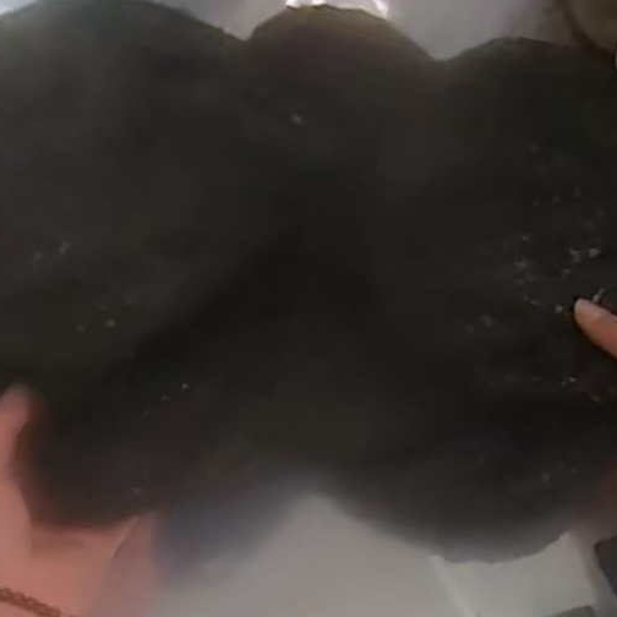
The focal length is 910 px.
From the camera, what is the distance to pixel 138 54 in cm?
48.3

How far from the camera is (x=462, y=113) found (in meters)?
0.498

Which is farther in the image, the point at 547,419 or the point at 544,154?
the point at 544,154

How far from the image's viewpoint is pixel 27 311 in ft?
1.372

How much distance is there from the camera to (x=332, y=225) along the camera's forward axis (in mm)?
466

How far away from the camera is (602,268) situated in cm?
49.1

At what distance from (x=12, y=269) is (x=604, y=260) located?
0.300m

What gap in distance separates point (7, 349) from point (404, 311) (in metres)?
0.189

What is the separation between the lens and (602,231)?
495 mm

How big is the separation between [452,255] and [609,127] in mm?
122

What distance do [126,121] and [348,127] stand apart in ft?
0.360

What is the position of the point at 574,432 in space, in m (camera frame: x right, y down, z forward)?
(0.136, 0.064, 0.451)

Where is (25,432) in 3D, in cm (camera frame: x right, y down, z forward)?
(-13.3, 6.0, 43.4)

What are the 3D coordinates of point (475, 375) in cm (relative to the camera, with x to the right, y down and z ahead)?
(8.5, 3.5, 45.6)

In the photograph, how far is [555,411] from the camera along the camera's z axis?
0.451m

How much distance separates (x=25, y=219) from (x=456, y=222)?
212 millimetres

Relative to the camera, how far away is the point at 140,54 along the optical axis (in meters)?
0.482

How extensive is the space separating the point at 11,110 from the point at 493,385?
0.272 m

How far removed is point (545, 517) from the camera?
1.526 ft
